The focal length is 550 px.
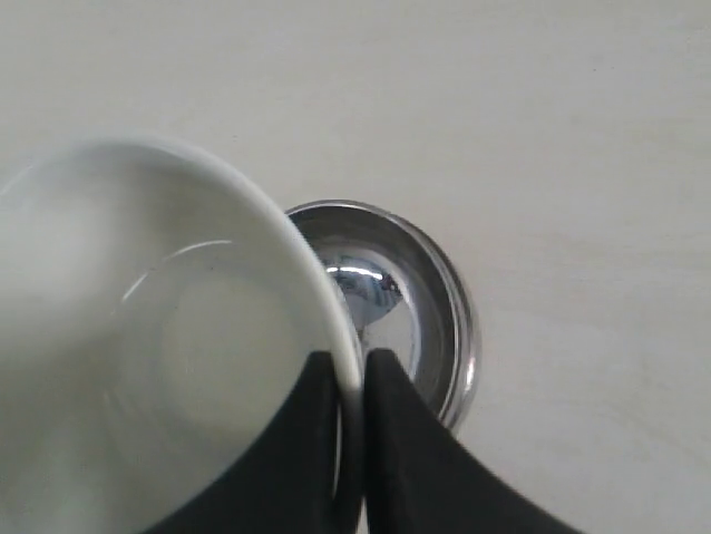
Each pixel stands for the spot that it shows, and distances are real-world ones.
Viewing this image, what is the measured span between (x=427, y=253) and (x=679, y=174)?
14.6 cm

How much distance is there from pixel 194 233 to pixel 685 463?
0.803 ft

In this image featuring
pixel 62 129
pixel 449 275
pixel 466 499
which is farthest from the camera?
pixel 62 129

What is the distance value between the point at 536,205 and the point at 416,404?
0.244 metres

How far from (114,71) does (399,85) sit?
0.290m

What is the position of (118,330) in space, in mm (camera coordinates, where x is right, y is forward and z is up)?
(-67, 156, -18)

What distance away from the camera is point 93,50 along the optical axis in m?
0.521

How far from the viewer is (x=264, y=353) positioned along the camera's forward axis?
0.147 metres

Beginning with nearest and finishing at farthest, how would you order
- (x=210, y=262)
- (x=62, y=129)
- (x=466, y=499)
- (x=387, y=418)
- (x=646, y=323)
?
(x=466, y=499)
(x=387, y=418)
(x=210, y=262)
(x=646, y=323)
(x=62, y=129)

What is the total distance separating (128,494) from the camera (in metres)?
0.149

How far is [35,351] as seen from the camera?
0.485 feet

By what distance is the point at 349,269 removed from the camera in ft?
0.909

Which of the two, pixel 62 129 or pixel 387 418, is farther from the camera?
pixel 62 129

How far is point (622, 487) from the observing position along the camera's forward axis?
10.55 inches

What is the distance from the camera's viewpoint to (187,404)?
0.494 ft

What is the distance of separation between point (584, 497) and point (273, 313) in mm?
209

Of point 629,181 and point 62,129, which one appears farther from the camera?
point 62,129

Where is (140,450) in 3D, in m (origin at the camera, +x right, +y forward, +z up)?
(-0.058, 0.152, -0.050)

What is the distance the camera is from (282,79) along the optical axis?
0.412 m

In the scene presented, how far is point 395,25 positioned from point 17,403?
1.082 feet

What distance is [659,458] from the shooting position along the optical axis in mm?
264

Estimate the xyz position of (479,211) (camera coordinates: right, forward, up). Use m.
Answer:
(0.074, 0.325, 0.033)

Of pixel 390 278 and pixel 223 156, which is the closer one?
pixel 390 278
